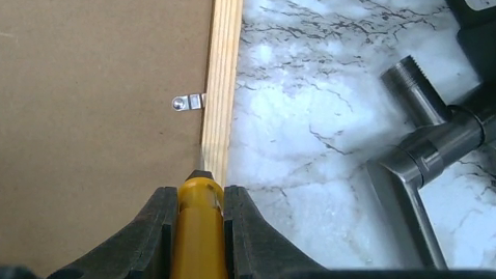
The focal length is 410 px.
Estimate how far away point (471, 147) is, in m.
0.214
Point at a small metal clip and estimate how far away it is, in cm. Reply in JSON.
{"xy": [193, 101], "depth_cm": 22.1}
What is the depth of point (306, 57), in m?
0.234
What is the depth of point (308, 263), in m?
0.080
